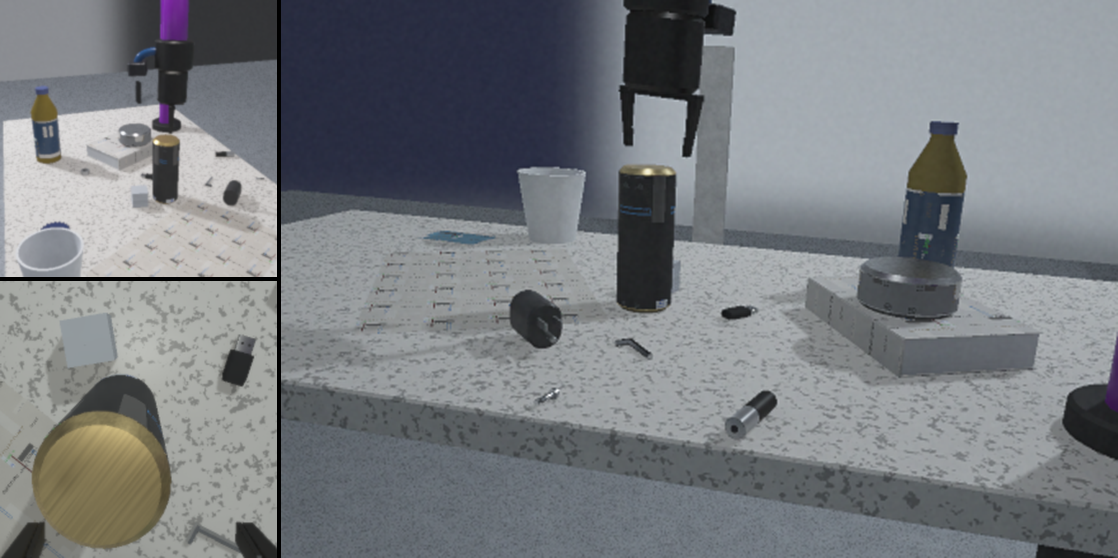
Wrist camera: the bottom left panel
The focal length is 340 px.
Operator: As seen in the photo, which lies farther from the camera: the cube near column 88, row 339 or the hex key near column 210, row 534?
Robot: hex key
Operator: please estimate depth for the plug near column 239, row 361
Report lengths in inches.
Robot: 9.5
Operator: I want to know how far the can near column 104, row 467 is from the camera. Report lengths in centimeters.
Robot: 12.8
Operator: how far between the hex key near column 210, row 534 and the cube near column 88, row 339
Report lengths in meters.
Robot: 0.173
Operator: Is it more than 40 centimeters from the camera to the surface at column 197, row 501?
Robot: No
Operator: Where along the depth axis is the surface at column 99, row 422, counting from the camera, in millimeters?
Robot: 124
